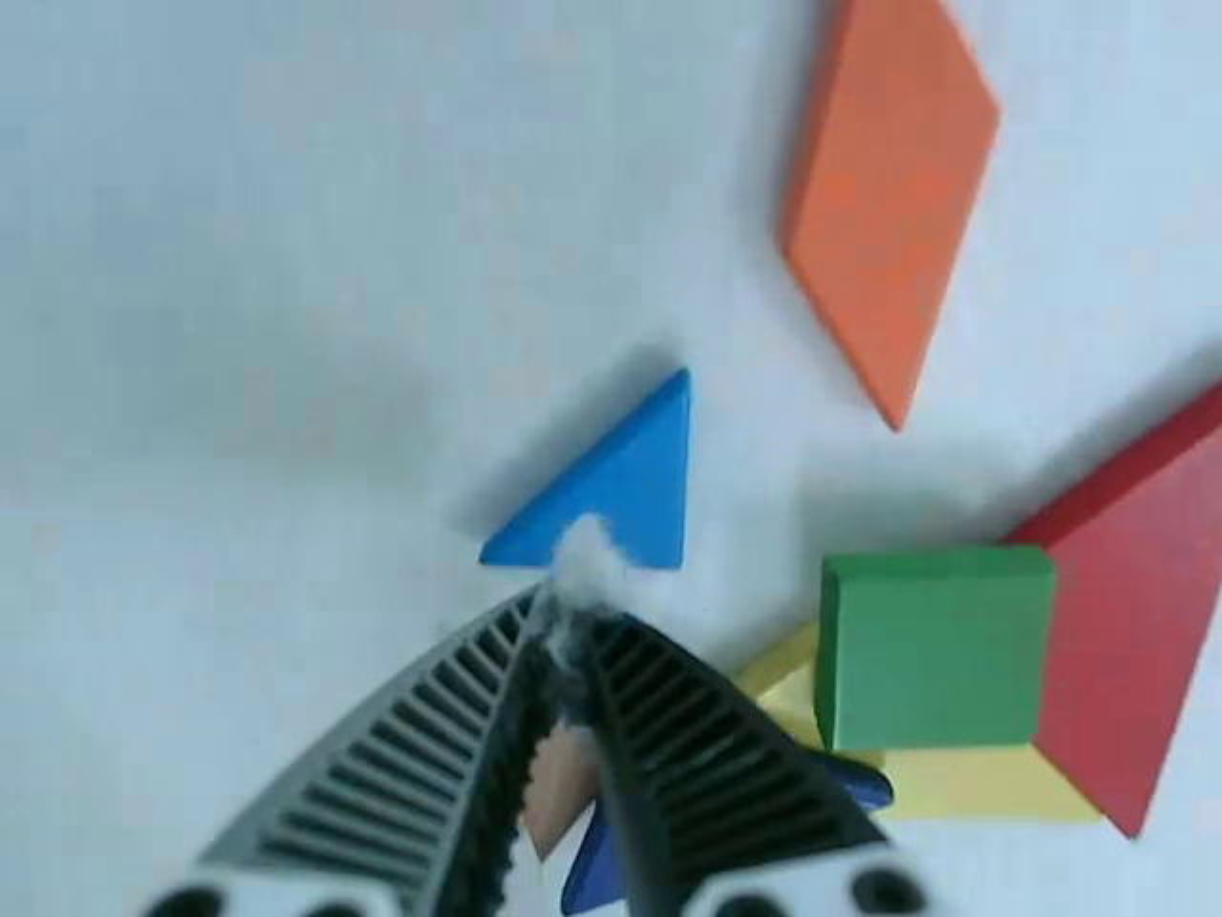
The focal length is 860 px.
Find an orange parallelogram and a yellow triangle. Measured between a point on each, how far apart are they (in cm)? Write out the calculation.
Orange parallelogram: pixel (892, 191), depth ≈ 12.4 cm
Yellow triangle: pixel (955, 780), depth ≈ 15.8 cm
Difference across the image ≈ 10.0 cm
Depth difference = 15.8 - 12.4 = 3.4 cm
Total distance = √(difference across the image² + depth difference²) = √(10.0² + 3.4²) = 10.6 cm
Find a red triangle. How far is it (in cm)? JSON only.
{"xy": [1131, 612], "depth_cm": 14.5}
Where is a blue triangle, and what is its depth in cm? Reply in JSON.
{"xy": [615, 493], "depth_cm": 13.8}
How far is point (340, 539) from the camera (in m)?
0.150
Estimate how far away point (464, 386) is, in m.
0.139
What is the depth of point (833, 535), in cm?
14.8
